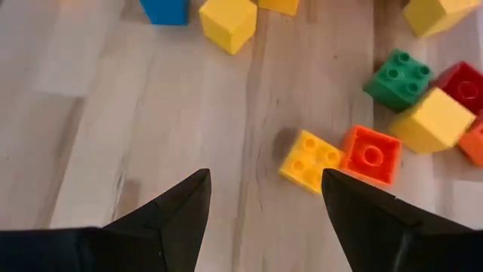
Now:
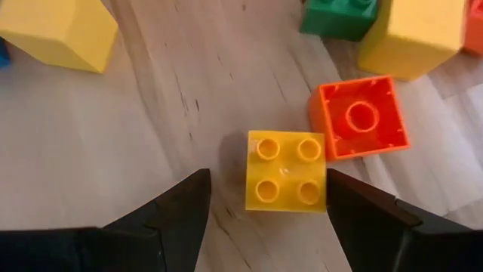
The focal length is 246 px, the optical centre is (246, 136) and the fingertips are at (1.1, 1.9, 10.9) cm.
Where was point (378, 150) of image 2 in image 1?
[371, 177]
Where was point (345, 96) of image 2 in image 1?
[368, 139]
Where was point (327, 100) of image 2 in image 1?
[356, 136]
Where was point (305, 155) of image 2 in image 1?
[328, 158]
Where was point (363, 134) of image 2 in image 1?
[367, 165]
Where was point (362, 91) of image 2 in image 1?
[380, 142]
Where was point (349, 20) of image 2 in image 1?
[395, 97]
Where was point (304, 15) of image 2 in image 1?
[369, 81]
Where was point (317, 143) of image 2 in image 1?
[338, 156]
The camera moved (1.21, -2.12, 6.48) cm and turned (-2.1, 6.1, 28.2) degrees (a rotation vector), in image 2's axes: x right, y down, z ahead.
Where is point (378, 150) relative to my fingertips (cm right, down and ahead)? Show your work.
Match in image 1: (371, 177)
Lens distortion: small
Without the rotation = (371, 177) rotated by (2.1, -6.1, -28.2) degrees = (343, 112)
Disparity in y = 112 − 150 = -38 px
Pixels from centre = 112 − 136 = -24 px
Depth = (focal length × move down − pixels from centre × move ahead) ÷ disparity = (246 × (-2.12) − (-24) × 6.48) ÷ (-38) = (-521.52 − (-155.52)) ÷ (-38) = -366 ÷ (-38) = 9.6 cm
Right of the camera = (x − centre x) × depth ÷ focal length = (378 − 246) × 9.6 ÷ 246 = 5.2 cm
Down from the camera = (y − centre y) × depth ÷ focal length = (150 − 136) × 9.6 ÷ 246 = 0.5 cm
Offset = (right, down, depth) − fingertips = (5.2, 0.5, 9.6) − (1.1, 1.9, 10.9) = (4.1, -1.4, -1.3) cm
Is that point where the fingertips would close? maybe
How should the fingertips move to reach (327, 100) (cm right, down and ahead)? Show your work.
Match in image 1: (356, 136)
Lens distortion: small
Without the rotation = (356, 136) rotated by (2.1, -6.1, -28.2) degrees = (313, 83)
Disparity in y = 83 − 100 = -17 px
Pixels from centre = 83 − 136 = -53 px
Depth = (focal length × move down − pixels from centre × move ahead) ÷ disparity = (246 × (-2.12) − (-53) × 6.48) ÷ (-17) = (-521.52 − (-343.44)) ÷ (-17) = -178.08 ÷ (-17) = 10.5 cm
Right of the camera = (x − centre x) × depth ÷ focal length = (327 − 246) × 10.5 ÷ 246 = 3.5 cm
Down from the camera = (y − centre y) × depth ÷ focal length = (100 − 136) × 10.5 ÷ 246 = -1.5 cm
Offset = (right, down, depth) − fingertips = (3.5, -1.5, 10.5) − (1.1, 1.9, 10.9) = (2.4, -3.4, -0.4) cm
Is that point where the fingertips would close? no
